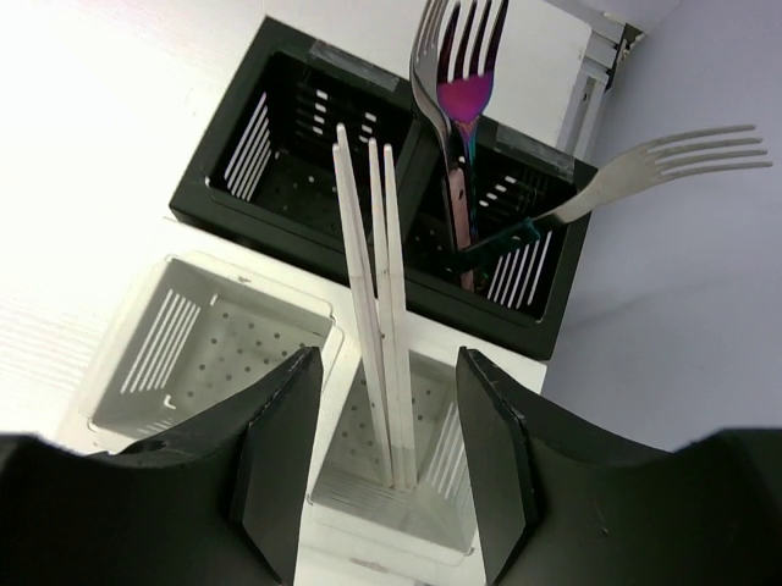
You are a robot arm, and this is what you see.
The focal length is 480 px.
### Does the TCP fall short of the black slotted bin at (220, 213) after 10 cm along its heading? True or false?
False

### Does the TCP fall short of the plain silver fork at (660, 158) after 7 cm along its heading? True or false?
True

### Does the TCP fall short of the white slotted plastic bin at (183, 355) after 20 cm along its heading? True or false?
False

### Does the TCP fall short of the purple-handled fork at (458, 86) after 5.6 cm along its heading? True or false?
True

